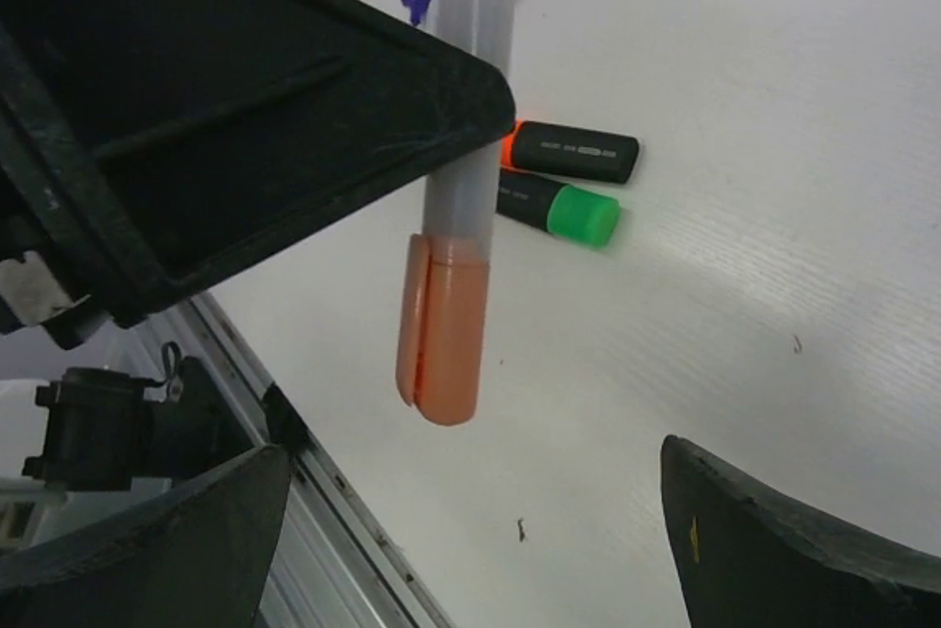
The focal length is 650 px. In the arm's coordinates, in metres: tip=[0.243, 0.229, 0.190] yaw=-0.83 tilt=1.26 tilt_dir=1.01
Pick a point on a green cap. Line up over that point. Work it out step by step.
Green cap: at (584, 218)
Spot straight below the gripper: (732, 499)
Offset right in the picture ≈ -0.051 m
Offset up in the picture ≈ 0.140 m
Picture right, in the arm's axes = (cos(yaw), sin(yaw)) = (cos(-0.83), sin(-0.83)) = (0.675, -0.738)
Picture up, in the arm's axes = (-sin(yaw), cos(yaw)) = (0.738, 0.675)
Move = offset right × picture right + offset up × picture up = -0.051 × (0.675, -0.738) + 0.140 × (0.738, 0.675) = (0.069, 0.132) m
New position = tip + move = (0.243, 0.229) + (0.069, 0.132) = (0.312, 0.361) m
Distance to move = √(0.069² + 0.132²) = 0.149 m
Lined up before the move (within 0.02 m)? 0.149 ≥ 0.02, so no
